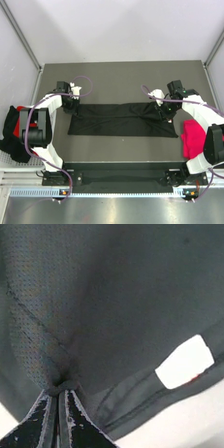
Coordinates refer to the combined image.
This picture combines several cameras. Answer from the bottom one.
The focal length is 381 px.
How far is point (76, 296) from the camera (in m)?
0.176
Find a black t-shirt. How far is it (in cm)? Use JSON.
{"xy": [97, 226], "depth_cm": 17.7}
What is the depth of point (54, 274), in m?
0.164
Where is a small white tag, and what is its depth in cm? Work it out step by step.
Position in the image: (184, 362)
Opposite edges: (160, 380), (207, 347)
Apparent span = √((207 − 160)² + (380 − 347)²) = 57 px
Real span ≈ 3.2 cm
Distance from the camera = focal length × real span ÷ apparent span = 381 × 3.2 ÷ 57 = 21.4 cm
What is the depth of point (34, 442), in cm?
9.2
